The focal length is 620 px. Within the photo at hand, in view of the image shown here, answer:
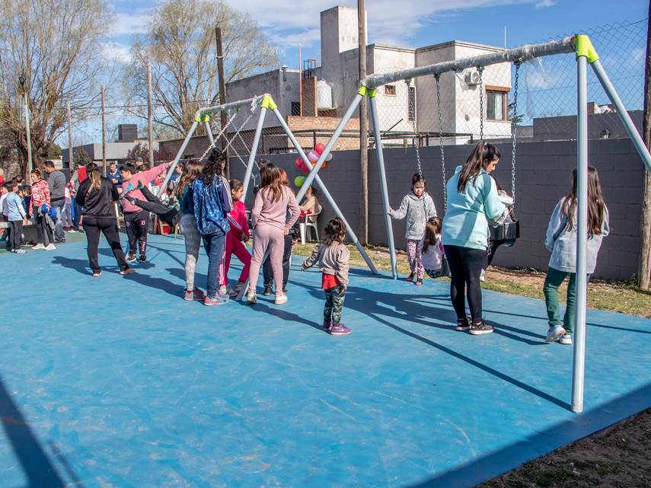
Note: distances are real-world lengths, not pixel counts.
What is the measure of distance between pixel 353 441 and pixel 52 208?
1169 centimetres

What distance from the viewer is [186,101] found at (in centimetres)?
4422

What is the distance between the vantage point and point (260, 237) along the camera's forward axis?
23.8 feet

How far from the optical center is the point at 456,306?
6.21 m

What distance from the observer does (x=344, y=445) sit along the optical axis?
3870 mm

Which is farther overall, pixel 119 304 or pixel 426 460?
pixel 119 304

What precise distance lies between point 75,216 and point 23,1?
2171 centimetres

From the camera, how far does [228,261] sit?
332 inches

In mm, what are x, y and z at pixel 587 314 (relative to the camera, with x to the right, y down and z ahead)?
(2882, 771, 6831)

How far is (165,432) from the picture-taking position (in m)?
4.12

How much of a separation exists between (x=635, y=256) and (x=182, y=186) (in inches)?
235

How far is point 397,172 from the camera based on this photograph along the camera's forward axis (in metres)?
12.0

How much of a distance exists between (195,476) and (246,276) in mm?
4566

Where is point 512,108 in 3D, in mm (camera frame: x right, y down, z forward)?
(2057, -1489, 6833)

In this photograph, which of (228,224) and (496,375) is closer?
(496,375)

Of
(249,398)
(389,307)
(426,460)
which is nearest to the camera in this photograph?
(426,460)

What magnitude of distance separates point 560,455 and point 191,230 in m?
5.33

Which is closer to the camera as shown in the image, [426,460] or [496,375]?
[426,460]

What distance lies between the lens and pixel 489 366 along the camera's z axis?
17.2 ft

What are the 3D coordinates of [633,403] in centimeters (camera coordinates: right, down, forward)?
(218, 113, 440)

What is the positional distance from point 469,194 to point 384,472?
311 cm

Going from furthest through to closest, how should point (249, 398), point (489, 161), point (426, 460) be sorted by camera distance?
point (489, 161)
point (249, 398)
point (426, 460)

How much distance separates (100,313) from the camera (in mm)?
7424
